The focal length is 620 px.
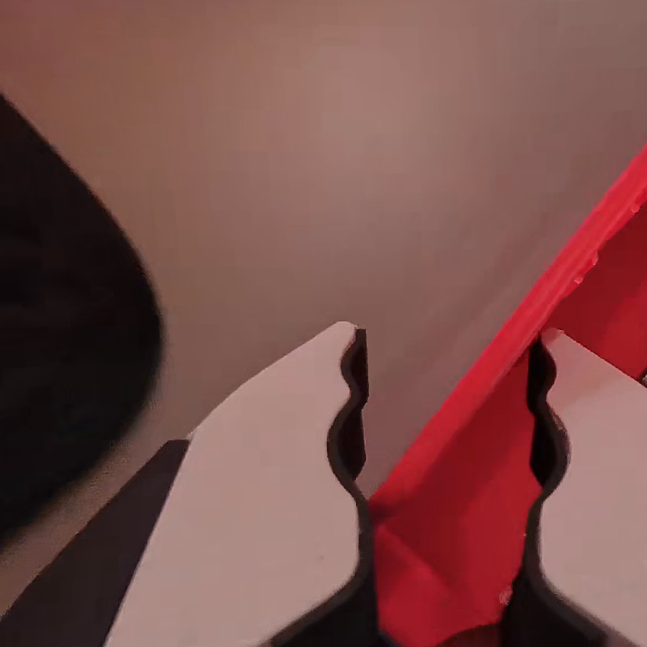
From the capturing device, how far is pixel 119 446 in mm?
179

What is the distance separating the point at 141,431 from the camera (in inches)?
7.12

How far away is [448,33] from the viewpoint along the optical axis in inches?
8.91

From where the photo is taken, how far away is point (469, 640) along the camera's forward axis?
4.79 inches

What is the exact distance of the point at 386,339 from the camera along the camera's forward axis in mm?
194

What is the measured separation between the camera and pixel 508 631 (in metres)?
0.12

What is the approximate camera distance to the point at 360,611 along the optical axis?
71 mm

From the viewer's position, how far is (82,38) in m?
0.21

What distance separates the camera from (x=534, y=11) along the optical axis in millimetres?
234
